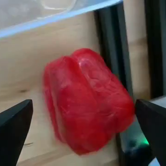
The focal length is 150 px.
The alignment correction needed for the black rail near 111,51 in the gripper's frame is 2.7 centimetres to the right and 3.3 centimetres up.
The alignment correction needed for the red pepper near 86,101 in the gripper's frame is 0.2 centimetres to the left and 0.7 centimetres up.
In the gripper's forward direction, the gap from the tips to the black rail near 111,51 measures 5.3 centimetres.
